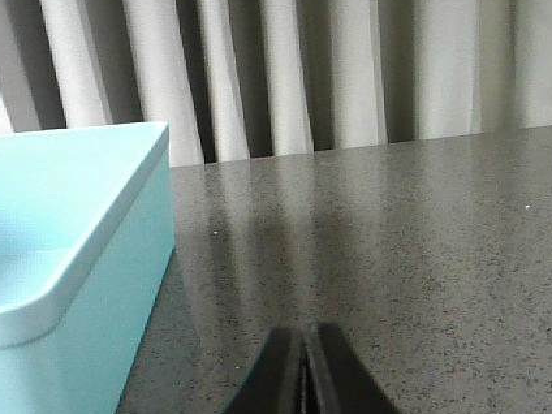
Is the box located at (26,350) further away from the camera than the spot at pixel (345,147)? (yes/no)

No

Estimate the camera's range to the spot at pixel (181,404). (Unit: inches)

13.2 inches

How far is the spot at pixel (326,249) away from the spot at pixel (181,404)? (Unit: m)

0.198 meters

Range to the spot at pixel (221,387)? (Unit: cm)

34.6 centimeters

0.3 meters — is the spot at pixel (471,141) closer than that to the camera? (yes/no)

No

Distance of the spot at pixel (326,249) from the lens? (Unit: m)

0.500 meters

